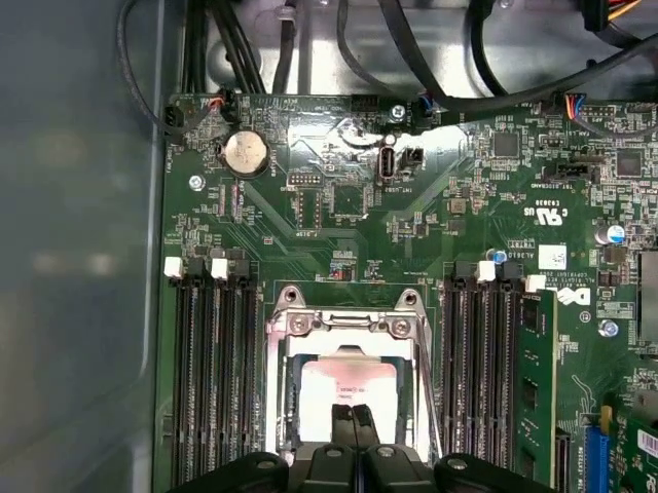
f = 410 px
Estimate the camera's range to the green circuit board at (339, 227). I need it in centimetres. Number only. 19.2
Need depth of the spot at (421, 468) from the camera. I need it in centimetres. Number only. 10.0
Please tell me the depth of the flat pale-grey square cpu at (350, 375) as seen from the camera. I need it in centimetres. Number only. 18.1
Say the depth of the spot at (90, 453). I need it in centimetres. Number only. 14.7
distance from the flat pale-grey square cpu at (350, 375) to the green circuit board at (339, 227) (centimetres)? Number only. 6.8
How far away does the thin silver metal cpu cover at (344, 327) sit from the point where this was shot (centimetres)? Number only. 18.5
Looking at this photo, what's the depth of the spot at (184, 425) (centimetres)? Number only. 18.8
